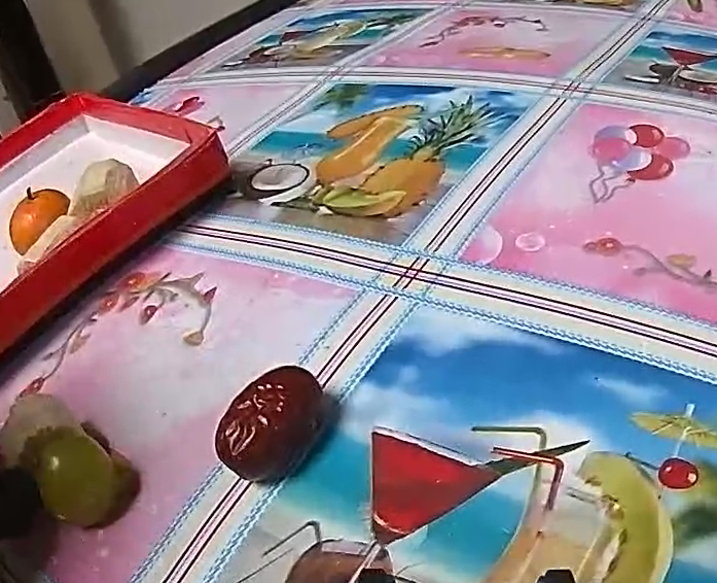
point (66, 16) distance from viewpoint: 1.74 meters.
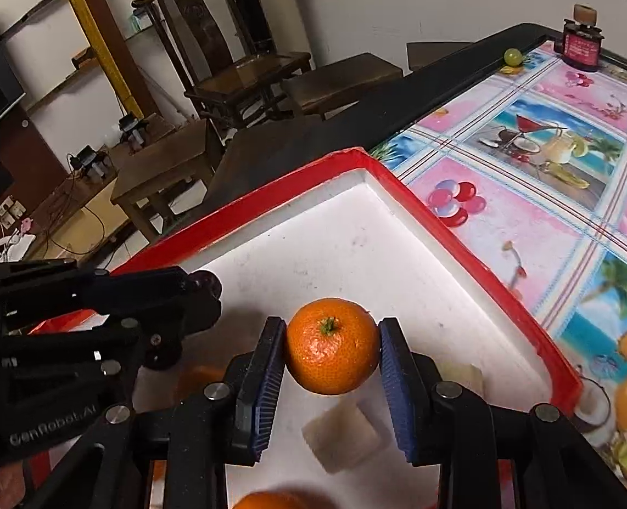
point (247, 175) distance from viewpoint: 0.30 meters.
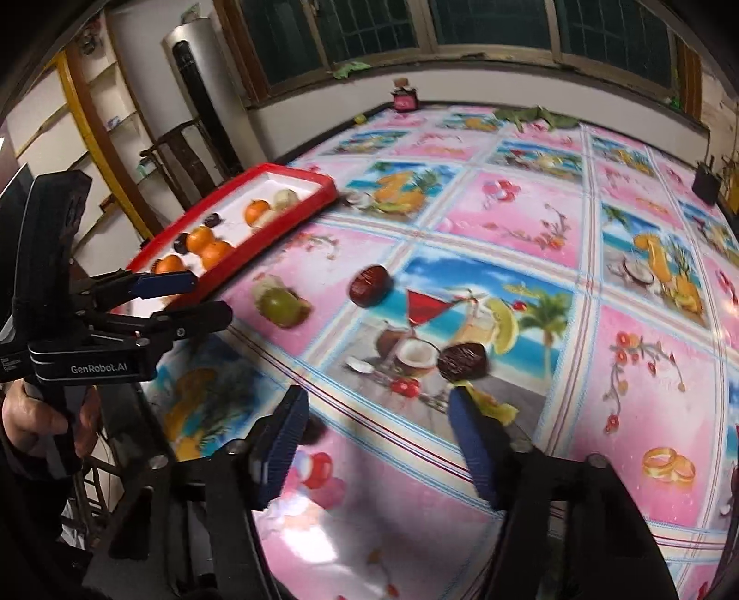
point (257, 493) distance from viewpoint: 0.06 meters.
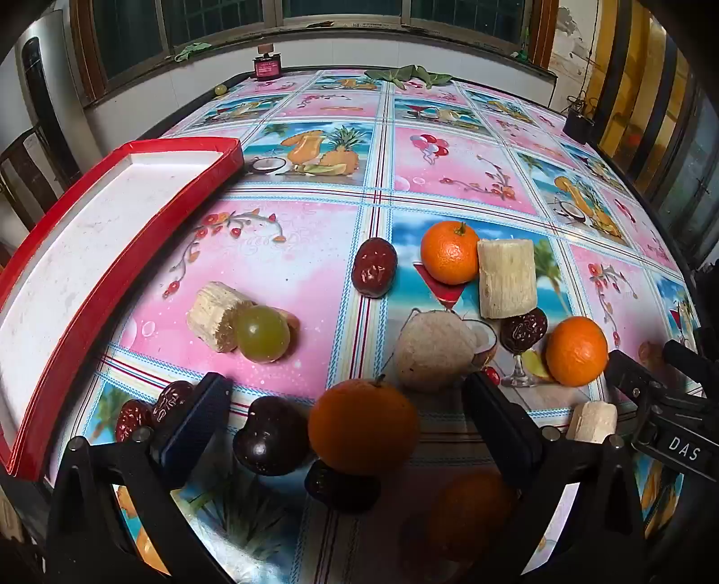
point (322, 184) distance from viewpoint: 0.19 meters.
